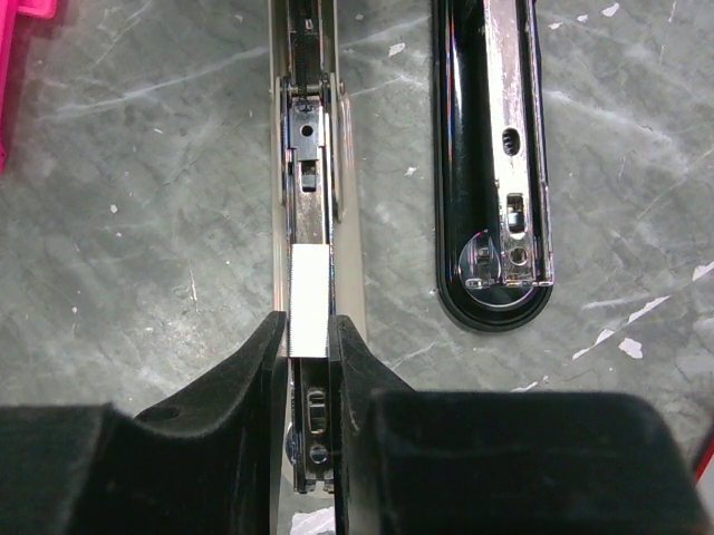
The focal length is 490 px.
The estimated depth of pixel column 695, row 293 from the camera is 18.4 cm.
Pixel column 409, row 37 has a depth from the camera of 19.1 cm.
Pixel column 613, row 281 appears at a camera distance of 18.5 cm.
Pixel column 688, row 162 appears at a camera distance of 18.6 cm.
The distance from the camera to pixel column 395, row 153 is 18.9 cm.
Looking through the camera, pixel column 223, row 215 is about 19.1 cm away.
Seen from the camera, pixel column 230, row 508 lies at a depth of 6.1 cm.
